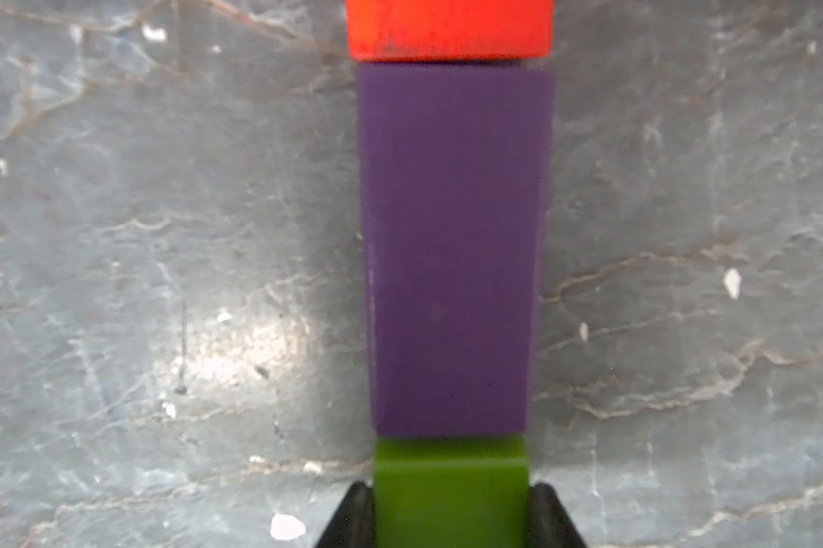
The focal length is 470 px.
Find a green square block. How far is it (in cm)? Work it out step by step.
Location: (448, 532)
Edge pixels: (374, 514), (526, 511)
Size in pixels = √((526 − 374)² + (514 − 511)²) = 152 px
Actual size ≈ 2.8 cm
Depth = focal length × actual size ÷ size in pixels = 470 × 2.8 ÷ 152 = 8.7 cm
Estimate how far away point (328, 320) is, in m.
0.09
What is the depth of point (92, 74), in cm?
7.8
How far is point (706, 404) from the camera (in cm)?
10.6
